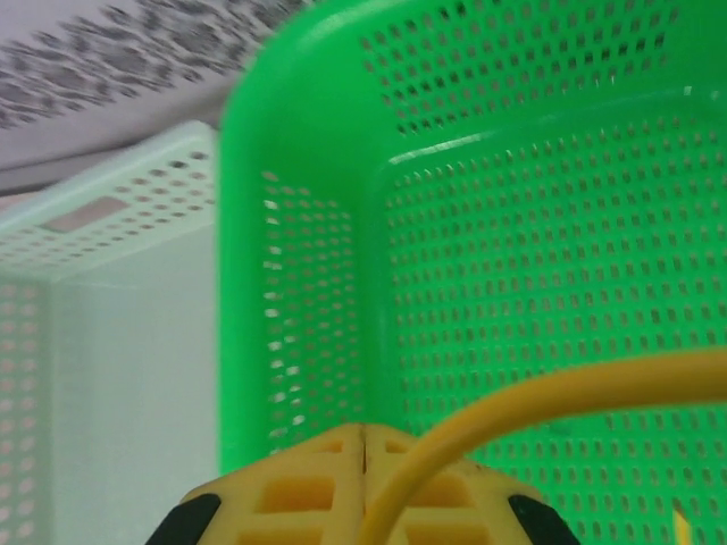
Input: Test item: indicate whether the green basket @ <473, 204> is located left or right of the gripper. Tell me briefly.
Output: Going by the photo, right.
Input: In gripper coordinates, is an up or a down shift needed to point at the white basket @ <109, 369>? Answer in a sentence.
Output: You'd move down.
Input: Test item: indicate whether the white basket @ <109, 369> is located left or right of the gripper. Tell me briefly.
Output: Going by the photo, left.
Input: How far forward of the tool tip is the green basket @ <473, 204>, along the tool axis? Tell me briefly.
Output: Roughly 171mm.
